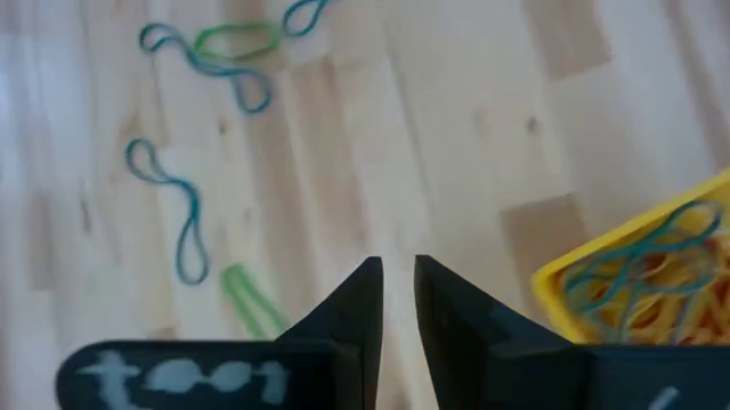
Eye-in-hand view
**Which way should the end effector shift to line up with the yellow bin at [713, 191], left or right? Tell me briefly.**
My answer: right.

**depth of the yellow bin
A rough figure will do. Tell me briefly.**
Around 21 centimetres.

